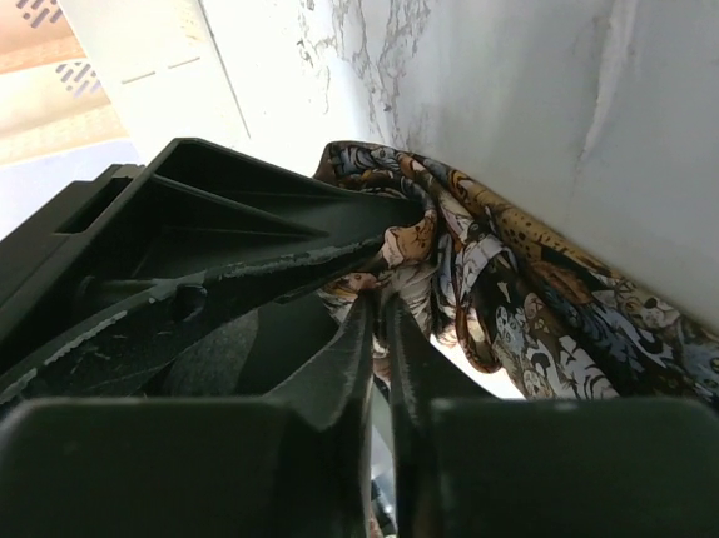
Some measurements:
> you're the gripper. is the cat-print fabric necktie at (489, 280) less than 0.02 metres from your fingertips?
No
